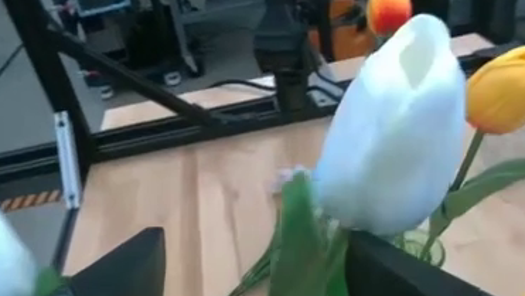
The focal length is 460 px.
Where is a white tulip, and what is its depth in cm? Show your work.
Location: (391, 155)
Opposite edges: (341, 102), (462, 151)
Size in pixels = √((462 - 341)² + (151 - 102)²) = 131 px
Actual size ≈ 2.9 cm
Distance from the camera = focal length × actual size / size in pixels = 460 × 2.9 / 131 = 10.2 cm
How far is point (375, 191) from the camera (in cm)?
10.4
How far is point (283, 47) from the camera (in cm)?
68.2
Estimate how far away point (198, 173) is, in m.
0.698
